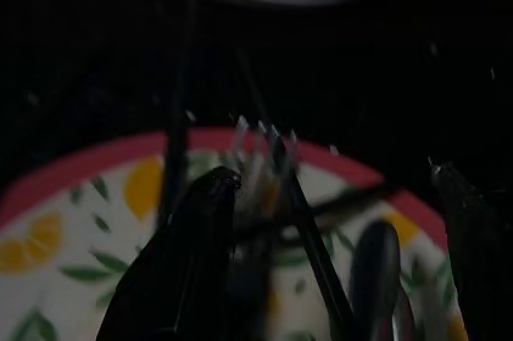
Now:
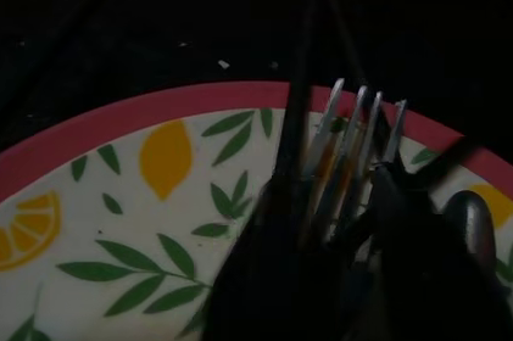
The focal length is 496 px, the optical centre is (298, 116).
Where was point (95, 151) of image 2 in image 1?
[88, 183]
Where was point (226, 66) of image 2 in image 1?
[192, 116]
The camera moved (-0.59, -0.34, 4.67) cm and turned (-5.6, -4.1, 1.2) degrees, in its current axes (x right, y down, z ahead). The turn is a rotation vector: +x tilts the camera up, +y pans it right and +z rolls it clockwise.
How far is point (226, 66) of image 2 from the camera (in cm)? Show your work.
Match in image 1: (192, 116)
Lens distortion: small
Without the rotation = (192, 116) rotated by (5.6, 4.1, -1.2) degrees = (228, 69)
Disparity in y = 69 − 66 = 3 px, too small to triangulate
Depth ≈ 16.4 cm
